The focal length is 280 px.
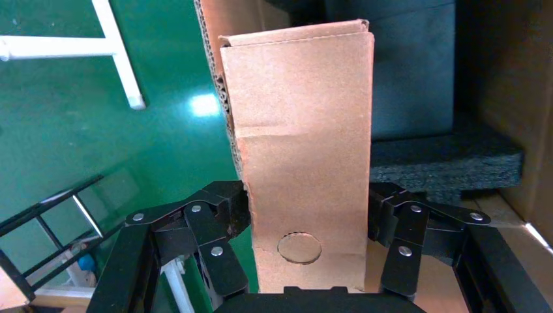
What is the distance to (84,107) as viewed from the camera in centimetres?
123.1

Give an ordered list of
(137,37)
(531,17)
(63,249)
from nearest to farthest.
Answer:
(531,17)
(137,37)
(63,249)

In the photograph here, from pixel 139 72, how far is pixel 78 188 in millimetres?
639

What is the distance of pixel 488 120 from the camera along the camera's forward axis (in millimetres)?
395

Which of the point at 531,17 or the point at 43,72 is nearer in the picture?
the point at 531,17

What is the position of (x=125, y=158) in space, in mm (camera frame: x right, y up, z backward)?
(-688, 8, -1280)

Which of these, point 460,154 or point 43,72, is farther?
point 43,72

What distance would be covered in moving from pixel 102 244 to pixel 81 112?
729mm

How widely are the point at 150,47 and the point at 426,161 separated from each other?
101.7 centimetres

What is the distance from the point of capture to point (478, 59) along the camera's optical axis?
1.311 feet

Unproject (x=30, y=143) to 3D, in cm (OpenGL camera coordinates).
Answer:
(-123.4, 8.1, -140.4)

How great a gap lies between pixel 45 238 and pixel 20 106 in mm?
705

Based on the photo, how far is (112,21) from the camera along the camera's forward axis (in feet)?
3.268

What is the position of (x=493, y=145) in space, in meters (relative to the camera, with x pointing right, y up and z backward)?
(0.269, 0.018, -0.349)

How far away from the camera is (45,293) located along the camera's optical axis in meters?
1.186

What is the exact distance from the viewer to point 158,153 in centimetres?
122.5

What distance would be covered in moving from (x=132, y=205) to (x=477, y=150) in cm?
143.2

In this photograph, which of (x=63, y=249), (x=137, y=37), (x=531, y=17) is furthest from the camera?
(x=63, y=249)

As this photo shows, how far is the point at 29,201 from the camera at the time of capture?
1.564 metres

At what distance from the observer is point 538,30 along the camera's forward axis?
0.285 meters

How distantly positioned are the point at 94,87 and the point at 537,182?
1.401 meters

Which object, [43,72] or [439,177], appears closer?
[439,177]

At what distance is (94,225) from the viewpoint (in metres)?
1.335
